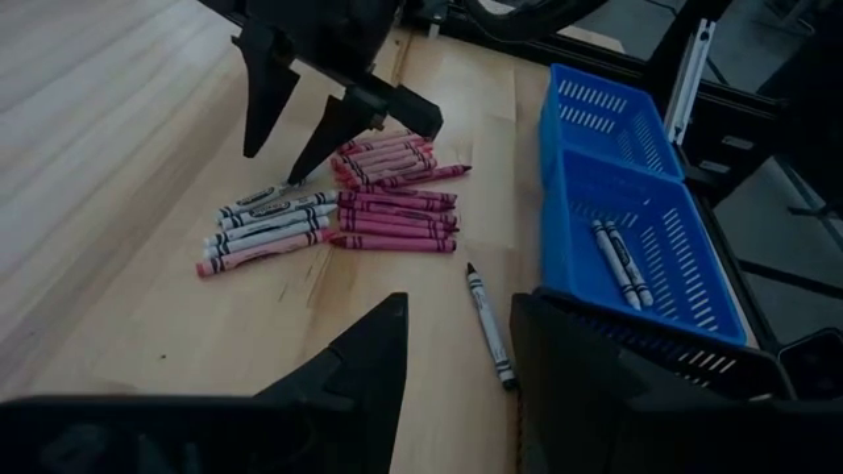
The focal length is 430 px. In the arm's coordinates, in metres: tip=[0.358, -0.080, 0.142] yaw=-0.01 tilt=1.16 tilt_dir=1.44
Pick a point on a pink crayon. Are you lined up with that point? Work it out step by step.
Pink crayon: pixel (215, 265)
Where the gripper would land if lowered vertically: below the picture
Error right in the picture ≈ -0.108 m
Error up in the picture ≈ 0.110 m
Picture right, in the arm's axes = (cos(yaw), sin(yaw)) = (cos(-0.01), sin(-0.01)) = (1.000, -0.010)
Picture up, in the arm's axes = (-sin(yaw), cos(yaw)) = (0.010, 1.000)
Move = error right × picture right + error up × picture up = -0.108 × (1.000, -0.010) + 0.110 × (0.010, 1.000) = (-0.107, 0.111) m
Target = tip + move = (0.358, -0.080) + (-0.107, 0.111) = (0.251, 0.031) m
Length of the move = √((-0.107)² + 0.111²) = 0.154 m
Lined up (within 0.02 m)? 0.154 ≥ 0.02, so no
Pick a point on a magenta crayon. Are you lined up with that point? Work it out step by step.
Magenta crayon: pixel (366, 242)
Where the gripper would land if lowered vertically: below the picture
Error right in the picture ≈ -0.019 m
Error up in the picture ≈ 0.146 m
Picture right, in the arm's axes = (cos(yaw), sin(yaw)) = (cos(-0.01), sin(-0.01)) = (1.000, -0.010)
Picture up, in the arm's axes = (-sin(yaw), cos(yaw)) = (0.010, 1.000)
Move = error right × picture right + error up × picture up = -0.019 × (1.000, -0.010) + 0.146 × (0.010, 1.000) = (-0.018, 0.146) m
Target = tip + move = (0.358, -0.080) + (-0.018, 0.146) = (0.340, 0.066) m
Length of the move = √((-0.018)² + 0.146²) = 0.147 m
Lined up (within 0.02 m)? 0.147 ≥ 0.02, so no
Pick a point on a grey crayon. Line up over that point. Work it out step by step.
Grey crayon: pixel (476, 283)
Where the gripper would land if lowered vertically: below the picture
Error right in the picture ≈ 0.059 m
Error up in the picture ≈ 0.125 m
Picture right, in the arm's axes = (cos(yaw), sin(yaw)) = (cos(-0.01), sin(-0.01)) = (1.000, -0.010)
Picture up, in the arm's axes = (-sin(yaw), cos(yaw)) = (0.010, 1.000)
Move = error right × picture right + error up × picture up = 0.059 × (1.000, -0.010) + 0.125 × (0.010, 1.000) = (0.060, 0.124) m
Target = tip + move = (0.358, -0.080) + (0.060, 0.124) = (0.418, 0.044) m
Length of the move = √(0.060² + 0.124²) = 0.138 m
Lined up already (within 0.02 m)? 0.138 ≥ 0.02, so no
